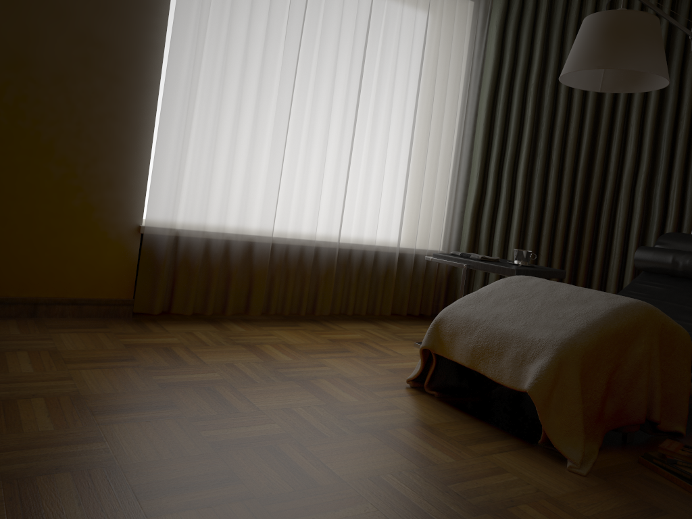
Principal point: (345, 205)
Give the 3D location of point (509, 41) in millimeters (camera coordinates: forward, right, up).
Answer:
(4034, 1108, 1110)

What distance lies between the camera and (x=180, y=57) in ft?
9.90

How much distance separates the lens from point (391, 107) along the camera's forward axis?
373cm

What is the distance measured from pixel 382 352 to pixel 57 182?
5.86 ft

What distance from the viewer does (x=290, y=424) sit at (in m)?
1.92

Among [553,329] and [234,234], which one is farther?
[234,234]

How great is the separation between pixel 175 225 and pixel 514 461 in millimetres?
1987

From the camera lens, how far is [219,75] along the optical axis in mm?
3125

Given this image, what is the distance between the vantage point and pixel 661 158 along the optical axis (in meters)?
3.87

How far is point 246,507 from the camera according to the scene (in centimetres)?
139

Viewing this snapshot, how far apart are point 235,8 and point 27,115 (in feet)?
3.80

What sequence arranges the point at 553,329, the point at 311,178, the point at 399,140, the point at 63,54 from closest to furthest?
the point at 553,329 → the point at 63,54 → the point at 311,178 → the point at 399,140

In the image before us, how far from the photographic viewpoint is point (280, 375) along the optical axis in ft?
7.95

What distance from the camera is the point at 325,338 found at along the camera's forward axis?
3.15m

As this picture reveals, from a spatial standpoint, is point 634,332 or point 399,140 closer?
point 634,332

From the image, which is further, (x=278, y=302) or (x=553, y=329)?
(x=278, y=302)

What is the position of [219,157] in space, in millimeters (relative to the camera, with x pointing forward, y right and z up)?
(3188, -673, 256)

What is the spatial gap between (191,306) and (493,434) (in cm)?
170

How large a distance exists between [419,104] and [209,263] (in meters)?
1.71

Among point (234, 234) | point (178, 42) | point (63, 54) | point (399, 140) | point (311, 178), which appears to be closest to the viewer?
point (63, 54)

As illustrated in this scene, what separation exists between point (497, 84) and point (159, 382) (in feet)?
9.85

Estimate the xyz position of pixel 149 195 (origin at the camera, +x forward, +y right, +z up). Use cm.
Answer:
(299, -98, 5)

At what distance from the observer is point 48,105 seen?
9.13ft
